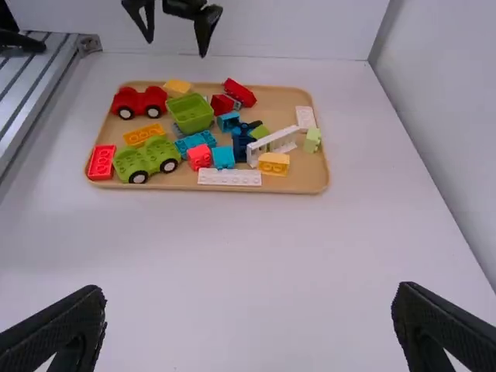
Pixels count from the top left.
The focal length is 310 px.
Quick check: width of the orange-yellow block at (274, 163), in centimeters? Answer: approx. 4.8 cm
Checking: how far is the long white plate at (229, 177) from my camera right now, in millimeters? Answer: approx. 463 mm
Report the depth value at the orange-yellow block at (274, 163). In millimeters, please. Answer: approx. 471 mm
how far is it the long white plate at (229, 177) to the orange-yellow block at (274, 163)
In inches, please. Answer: approx. 2.9 in
